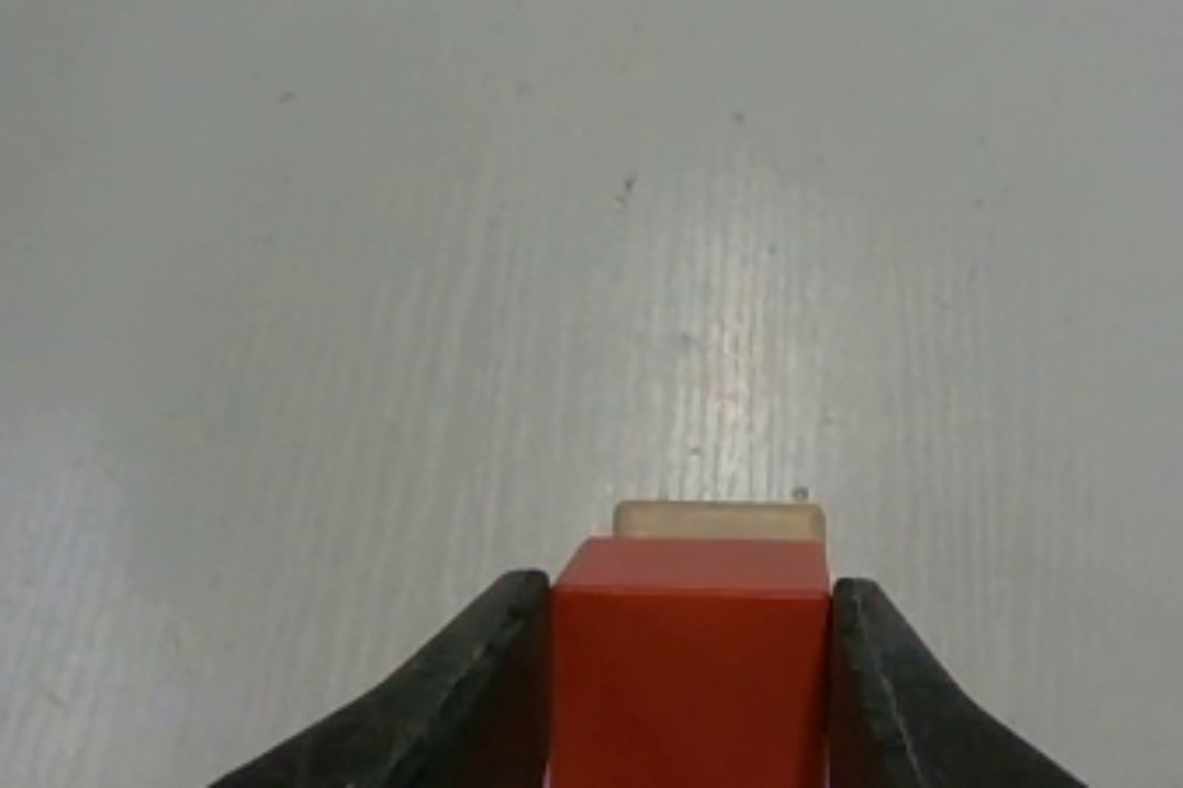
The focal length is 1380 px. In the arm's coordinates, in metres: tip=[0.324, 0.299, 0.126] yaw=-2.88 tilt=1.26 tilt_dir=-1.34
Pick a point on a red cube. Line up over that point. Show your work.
Red cube: at (691, 691)
Where the gripper would land: (687, 611)
Gap right in the picture ≈ 0.001 m
Gap up in the picture ≈ -0.009 m
Picture right, in the arm's axes = (cos(yaw), sin(yaw)) = (cos(-2.88), sin(-2.88)) = (-0.966, -0.259)
Picture up, in the arm's axes = (-sin(yaw), cos(yaw)) = (0.259, -0.966)
Move = gap right · picture right + gap up · picture up = 0.001 · (-0.966, -0.259) + (-0.009) · (0.259, -0.966) = (-0.003, 0.008) m
New position = tip + move = (0.324, 0.299) + (-0.003, 0.008) = (0.321, 0.307) m
Length of the move = √((-0.003)² + 0.008²) = 0.009 m
Already lined up (within 0.02 m)? 0.009 < 0.02, so yes
